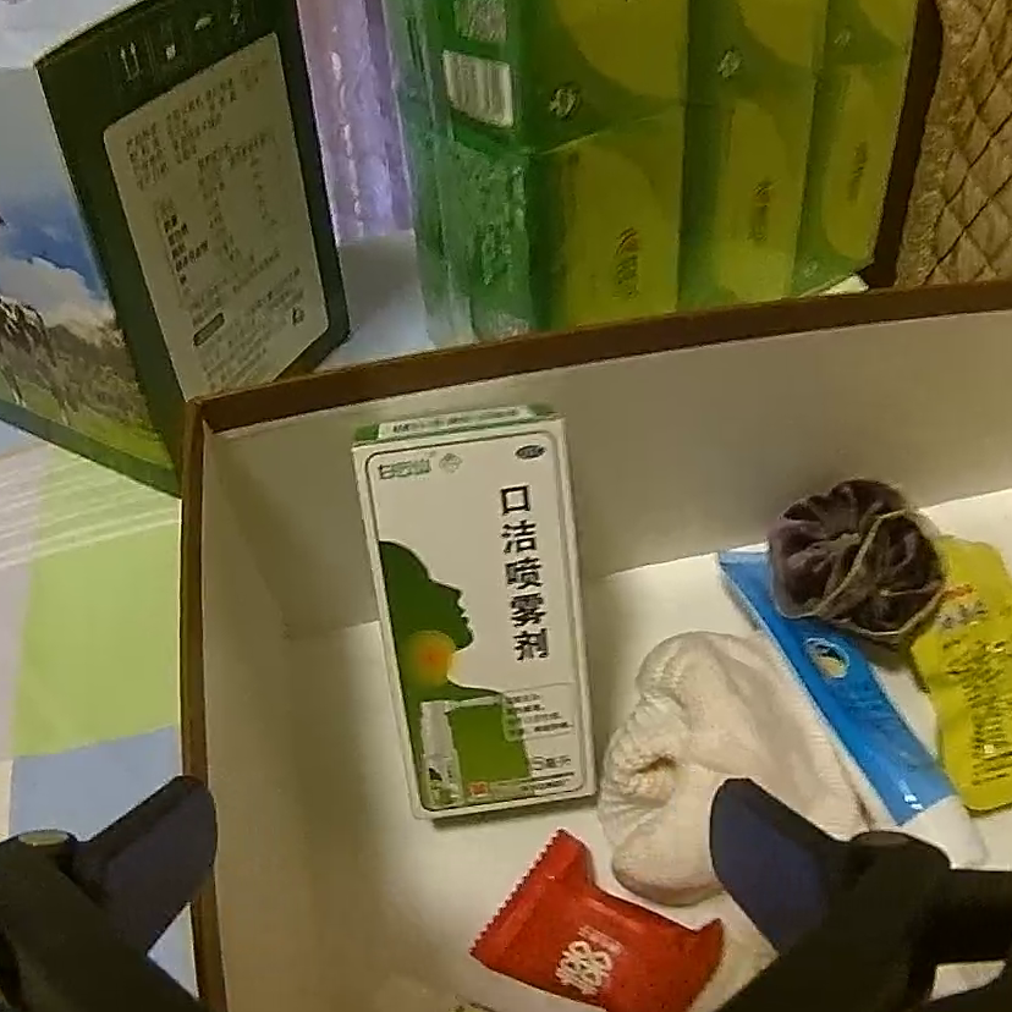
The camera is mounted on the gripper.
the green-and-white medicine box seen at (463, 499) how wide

5.5 centimetres

